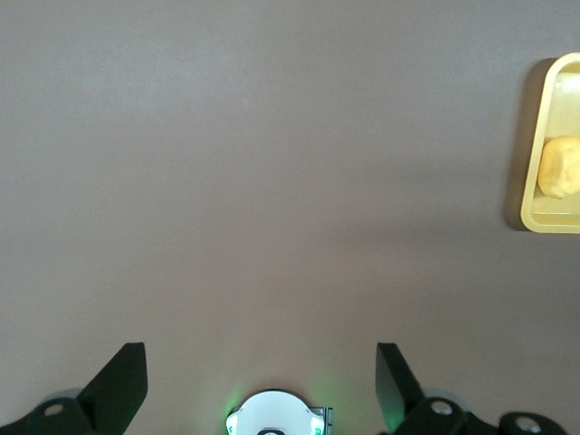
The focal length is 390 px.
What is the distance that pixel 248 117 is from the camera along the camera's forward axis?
0.604m

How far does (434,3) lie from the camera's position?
55.5 cm

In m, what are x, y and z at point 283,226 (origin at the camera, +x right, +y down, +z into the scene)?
(-0.010, 0.015, 0.646)

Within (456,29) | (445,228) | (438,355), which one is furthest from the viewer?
(438,355)

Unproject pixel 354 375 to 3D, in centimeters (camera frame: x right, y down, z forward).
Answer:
(11.8, 29.1, 71.4)

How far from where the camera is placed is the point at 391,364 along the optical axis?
0.131 meters

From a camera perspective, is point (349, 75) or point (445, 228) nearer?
point (349, 75)

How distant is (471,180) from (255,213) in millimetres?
348

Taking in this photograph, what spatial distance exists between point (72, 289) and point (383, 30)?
2.204 feet

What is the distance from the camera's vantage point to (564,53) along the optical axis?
568 mm

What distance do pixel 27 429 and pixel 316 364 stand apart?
660 millimetres

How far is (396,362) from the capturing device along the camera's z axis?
131 mm

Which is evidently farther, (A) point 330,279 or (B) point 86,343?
(B) point 86,343

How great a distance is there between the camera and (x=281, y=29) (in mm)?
571

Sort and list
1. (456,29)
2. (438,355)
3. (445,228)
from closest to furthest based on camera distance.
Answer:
1. (456,29)
2. (445,228)
3. (438,355)

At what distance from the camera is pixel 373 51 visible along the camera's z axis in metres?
0.574

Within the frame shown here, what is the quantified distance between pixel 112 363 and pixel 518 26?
662mm

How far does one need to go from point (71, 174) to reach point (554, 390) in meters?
0.925

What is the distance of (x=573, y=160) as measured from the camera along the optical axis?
0.565 m

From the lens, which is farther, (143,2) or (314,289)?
(314,289)

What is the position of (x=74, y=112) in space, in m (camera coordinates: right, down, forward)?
(-0.341, -0.166, 0.611)

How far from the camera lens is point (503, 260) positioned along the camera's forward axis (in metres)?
0.649

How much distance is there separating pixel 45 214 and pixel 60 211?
0.027 m
